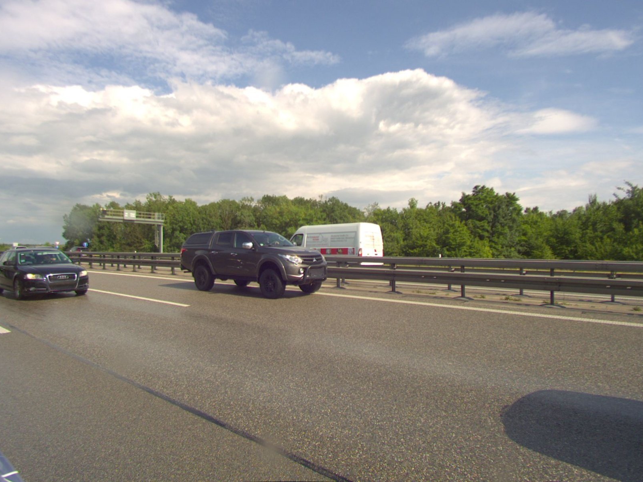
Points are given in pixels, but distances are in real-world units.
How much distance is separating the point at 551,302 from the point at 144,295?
10641 millimetres

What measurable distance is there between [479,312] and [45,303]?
34.7 feet

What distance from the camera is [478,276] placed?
1014 centimetres

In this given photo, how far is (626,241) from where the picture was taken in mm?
44506

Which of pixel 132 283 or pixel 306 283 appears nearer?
pixel 306 283

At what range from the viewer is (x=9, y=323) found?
23.9ft

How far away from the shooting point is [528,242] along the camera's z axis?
190 ft

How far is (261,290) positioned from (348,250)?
24.6ft

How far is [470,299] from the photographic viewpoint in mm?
10448

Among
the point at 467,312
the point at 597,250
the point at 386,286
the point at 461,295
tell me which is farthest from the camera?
the point at 597,250

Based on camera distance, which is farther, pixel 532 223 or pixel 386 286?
pixel 532 223

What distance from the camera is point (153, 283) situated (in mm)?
14771

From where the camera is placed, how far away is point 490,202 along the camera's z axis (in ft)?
194

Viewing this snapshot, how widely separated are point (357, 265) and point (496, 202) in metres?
50.1

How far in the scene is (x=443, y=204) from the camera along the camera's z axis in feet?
217

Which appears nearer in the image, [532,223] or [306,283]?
[306,283]

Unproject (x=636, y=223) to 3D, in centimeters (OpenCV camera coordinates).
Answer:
(3791, -204, 5111)

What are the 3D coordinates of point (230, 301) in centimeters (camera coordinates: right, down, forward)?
(-235, 149, 1013)

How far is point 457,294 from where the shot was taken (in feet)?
38.6

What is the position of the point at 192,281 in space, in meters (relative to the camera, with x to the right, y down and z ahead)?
(-4.19, 1.29, 12.74)

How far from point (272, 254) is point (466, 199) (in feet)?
178

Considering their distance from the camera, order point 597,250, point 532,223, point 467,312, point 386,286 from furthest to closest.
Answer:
point 532,223
point 597,250
point 386,286
point 467,312

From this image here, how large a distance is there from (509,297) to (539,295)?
146 centimetres
